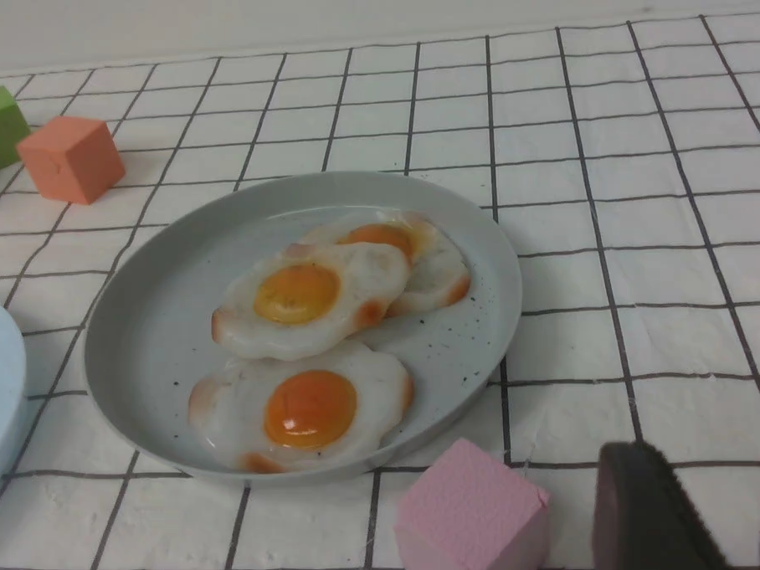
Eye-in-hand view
Question: If the grey plate near (142, 334) were knocked straight sideways toward the farther of the photo's left and right edges, which edge would it head for, right or left?
Answer: Right.

Question: To swap the eggs near (301, 297) and the pink cube near (473, 520), which way should someone at the camera slide the pink cube near (473, 520), right or left?
Answer: Left.

Question: Panning a tight window horizontally from the eggs near (301, 297) toward the pink cube near (473, 520): is that a pan to the right or left?
Answer: Right.

Question: If the photo is trimmed a little at a time from the bottom, which of the pink cube near (473, 520) or the eggs near (301, 297) gets cut off first?
Answer: The pink cube.

